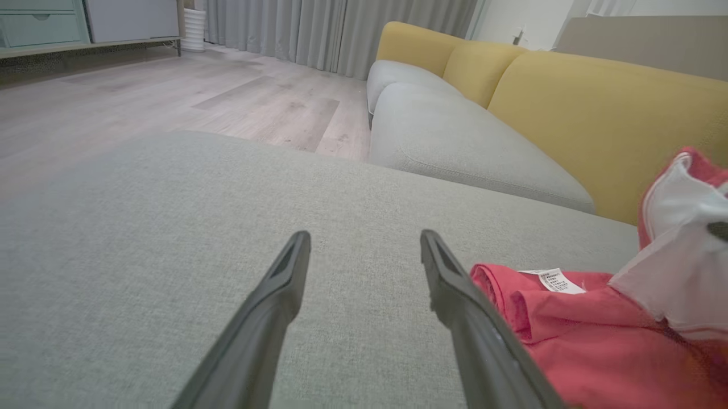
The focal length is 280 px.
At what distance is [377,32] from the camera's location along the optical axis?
3.14m

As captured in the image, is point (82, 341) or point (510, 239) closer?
point (82, 341)

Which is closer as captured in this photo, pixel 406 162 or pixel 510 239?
pixel 510 239

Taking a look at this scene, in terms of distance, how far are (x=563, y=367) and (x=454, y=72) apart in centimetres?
249.5

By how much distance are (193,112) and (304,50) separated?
2346mm

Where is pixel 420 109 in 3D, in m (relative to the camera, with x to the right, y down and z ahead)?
(0.193, -0.367, 0.947)

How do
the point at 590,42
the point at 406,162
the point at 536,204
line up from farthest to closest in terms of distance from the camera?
1. the point at 590,42
2. the point at 406,162
3. the point at 536,204

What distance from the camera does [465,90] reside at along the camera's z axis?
1.89 meters

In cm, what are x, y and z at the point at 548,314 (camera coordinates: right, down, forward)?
(14.4, 7.7, 21.3)

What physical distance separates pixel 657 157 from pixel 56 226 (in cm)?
104.8

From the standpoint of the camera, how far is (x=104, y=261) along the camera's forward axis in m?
0.21

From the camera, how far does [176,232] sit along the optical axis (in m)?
0.24

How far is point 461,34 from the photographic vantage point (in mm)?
3149

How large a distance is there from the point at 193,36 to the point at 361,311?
11.132ft

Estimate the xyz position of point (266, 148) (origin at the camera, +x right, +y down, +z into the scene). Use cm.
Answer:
(-15.5, -10.9, 44.0)

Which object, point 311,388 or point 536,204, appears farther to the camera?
point 536,204

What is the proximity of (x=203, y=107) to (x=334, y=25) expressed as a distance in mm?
2324

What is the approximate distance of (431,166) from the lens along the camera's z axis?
641 mm

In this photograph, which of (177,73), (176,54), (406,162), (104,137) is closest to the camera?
(406,162)

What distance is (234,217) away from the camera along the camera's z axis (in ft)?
0.89

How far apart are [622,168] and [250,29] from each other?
12.458ft

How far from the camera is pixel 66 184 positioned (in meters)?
0.28

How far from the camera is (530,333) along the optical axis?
0.706ft
